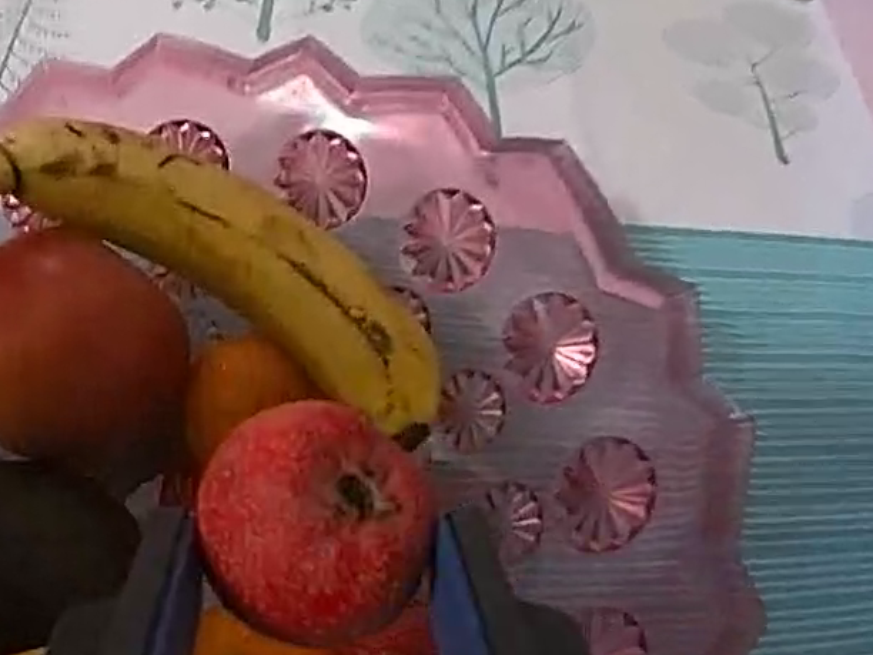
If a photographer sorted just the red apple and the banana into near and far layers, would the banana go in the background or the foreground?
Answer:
The background.
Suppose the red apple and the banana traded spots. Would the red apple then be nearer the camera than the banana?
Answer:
No.
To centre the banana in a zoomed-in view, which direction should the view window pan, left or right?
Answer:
Left.
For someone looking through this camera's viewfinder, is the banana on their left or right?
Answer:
Left.
